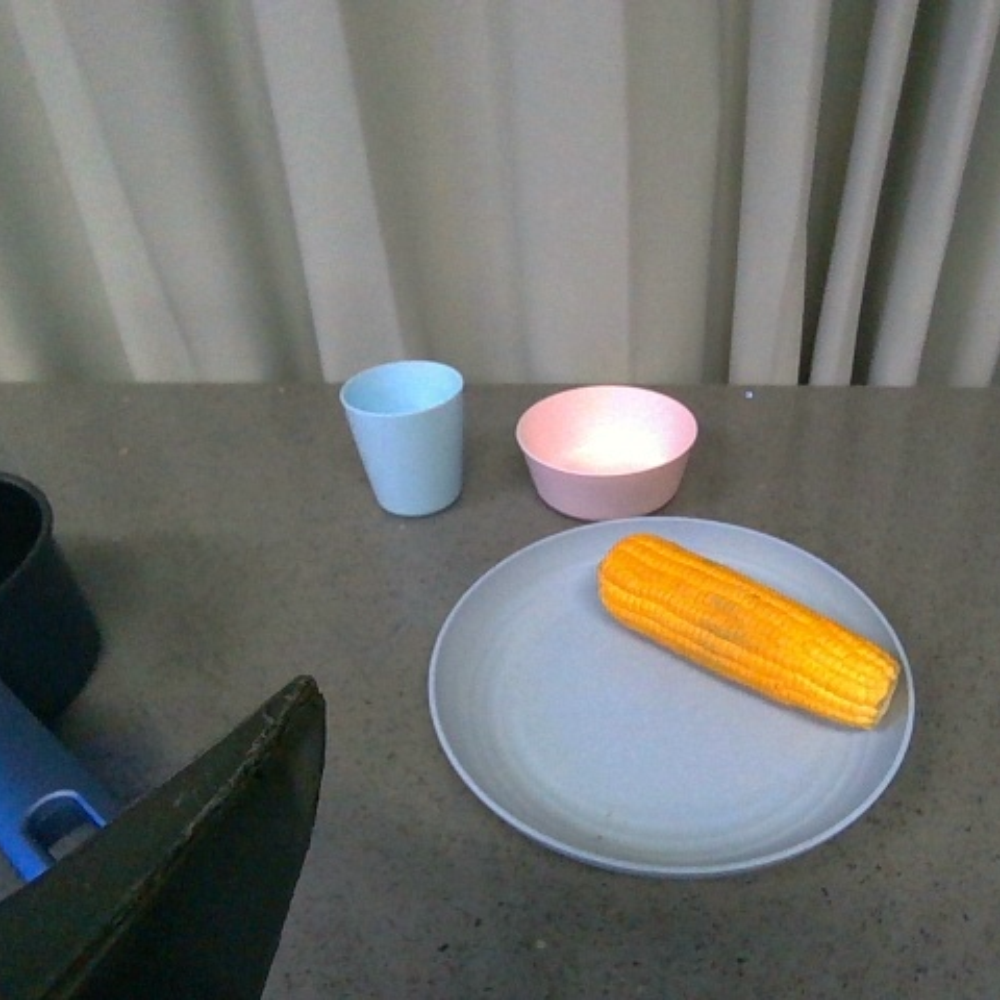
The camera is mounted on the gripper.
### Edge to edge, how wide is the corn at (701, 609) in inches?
roughly 1.8 inches

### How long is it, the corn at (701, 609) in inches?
roughly 6.1 inches

